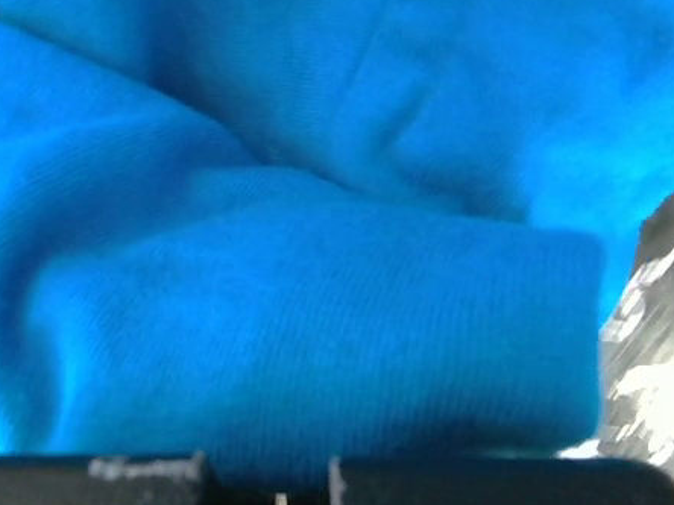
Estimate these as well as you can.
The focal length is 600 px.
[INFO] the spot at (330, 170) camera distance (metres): 0.09
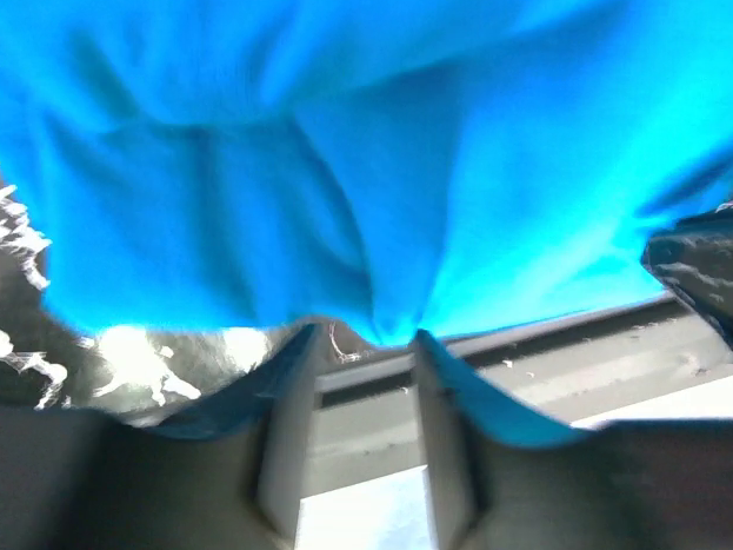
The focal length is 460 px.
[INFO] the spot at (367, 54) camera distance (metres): 0.10
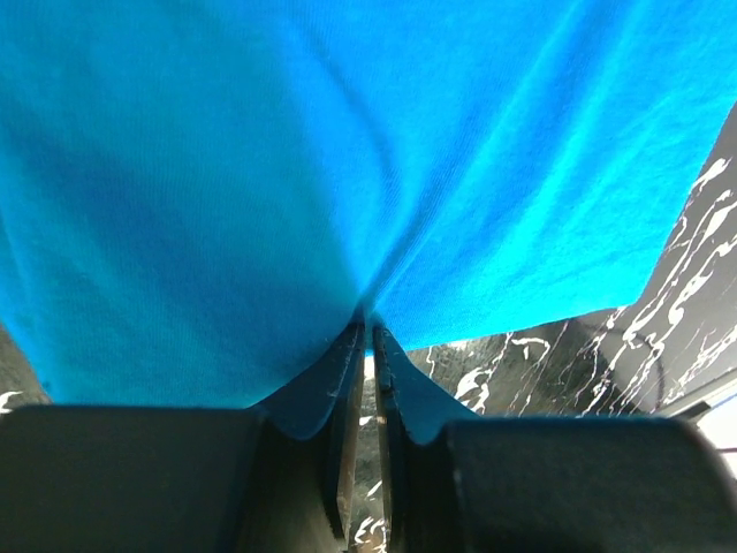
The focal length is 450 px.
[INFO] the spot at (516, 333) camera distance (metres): 0.21
